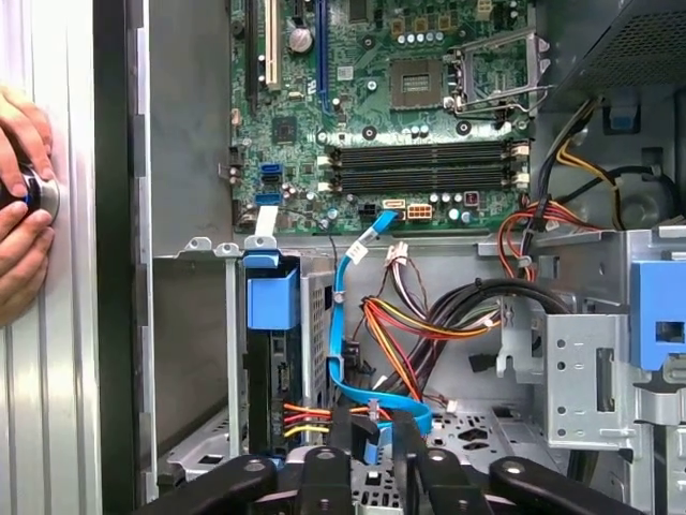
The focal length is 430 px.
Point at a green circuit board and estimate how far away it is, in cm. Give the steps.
Position in the image: (391, 54)
Edge pixels: (232, 116), (527, 116)
Apparent size = 527 - 232 = 295 px
True size ≈ 24.3 cm
Distance = focal length × true size / apparent size = 430 × 24.3 / 295 = 35.4 cm
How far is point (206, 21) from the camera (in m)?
0.336
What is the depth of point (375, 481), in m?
0.230
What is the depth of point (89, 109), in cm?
41.3
